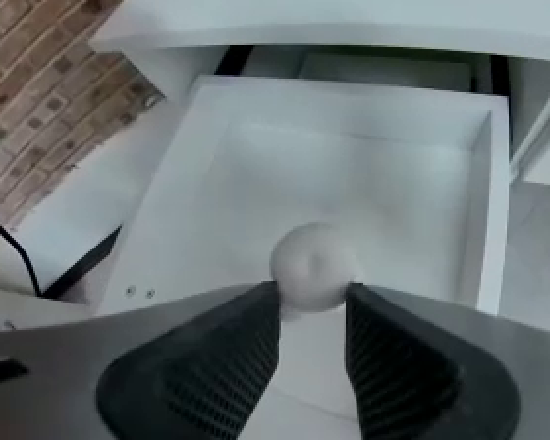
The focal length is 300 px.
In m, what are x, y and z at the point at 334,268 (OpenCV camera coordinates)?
(0.023, 0.019, 0.117)

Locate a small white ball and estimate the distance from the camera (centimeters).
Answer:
(313, 266), 11.9 centimeters

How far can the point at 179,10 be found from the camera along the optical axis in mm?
195

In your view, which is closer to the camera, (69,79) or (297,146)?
(297,146)

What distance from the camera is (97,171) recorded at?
84.8 cm

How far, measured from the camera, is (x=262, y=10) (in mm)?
157

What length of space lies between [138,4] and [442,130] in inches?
13.06

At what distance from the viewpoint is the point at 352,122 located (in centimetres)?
29.9

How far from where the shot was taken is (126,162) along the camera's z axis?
827 millimetres

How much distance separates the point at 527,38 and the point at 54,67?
884 mm

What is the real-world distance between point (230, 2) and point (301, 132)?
195 mm

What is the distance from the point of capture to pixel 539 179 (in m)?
0.198

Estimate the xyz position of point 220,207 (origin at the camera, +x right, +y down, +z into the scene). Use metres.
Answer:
(-0.066, -0.014, 0.369)

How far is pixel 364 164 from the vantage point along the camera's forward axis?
31.2cm

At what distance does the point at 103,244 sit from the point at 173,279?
91.5cm

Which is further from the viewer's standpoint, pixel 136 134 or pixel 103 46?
pixel 136 134

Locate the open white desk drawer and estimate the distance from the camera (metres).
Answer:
(490, 201), 0.186 metres

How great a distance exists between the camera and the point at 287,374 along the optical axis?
297mm

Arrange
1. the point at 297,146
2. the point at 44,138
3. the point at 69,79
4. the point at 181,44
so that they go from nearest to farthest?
the point at 181,44 → the point at 297,146 → the point at 69,79 → the point at 44,138
